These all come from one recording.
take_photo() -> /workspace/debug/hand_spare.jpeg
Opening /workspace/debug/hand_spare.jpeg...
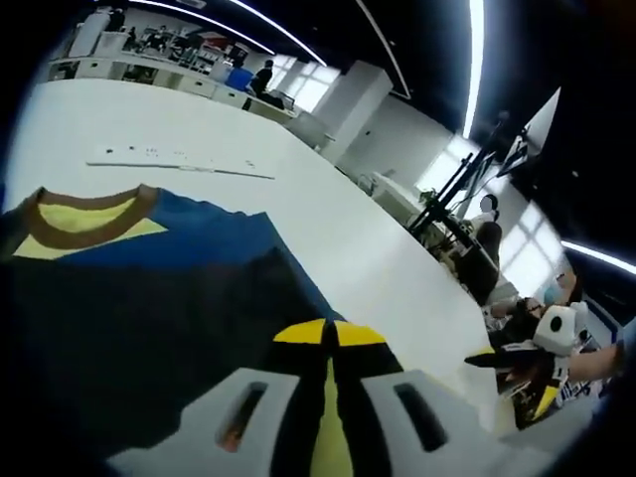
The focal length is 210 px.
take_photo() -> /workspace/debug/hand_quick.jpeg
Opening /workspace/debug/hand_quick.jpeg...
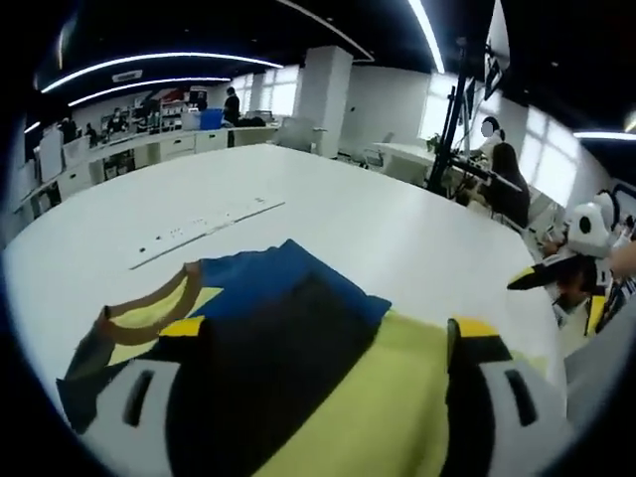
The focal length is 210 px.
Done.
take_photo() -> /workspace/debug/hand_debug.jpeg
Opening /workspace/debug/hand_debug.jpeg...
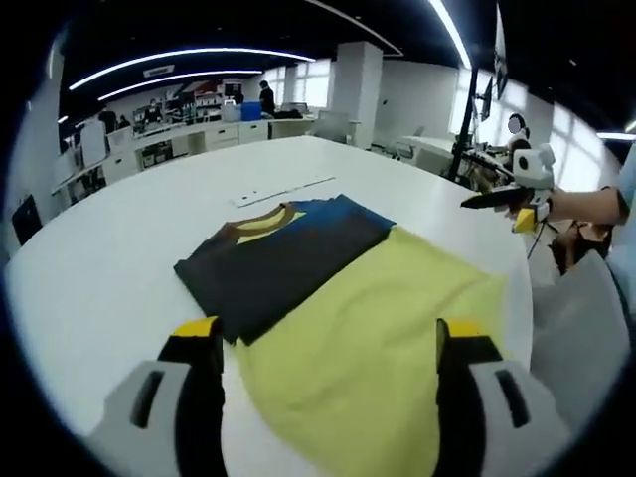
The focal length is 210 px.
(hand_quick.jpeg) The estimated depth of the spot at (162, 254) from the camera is 20.8 cm.
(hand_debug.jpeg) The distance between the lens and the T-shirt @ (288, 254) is 28.3 cm.
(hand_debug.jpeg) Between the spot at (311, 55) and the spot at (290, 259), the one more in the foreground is the spot at (290, 259).
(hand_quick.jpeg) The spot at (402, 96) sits 375.4 cm from the camera.
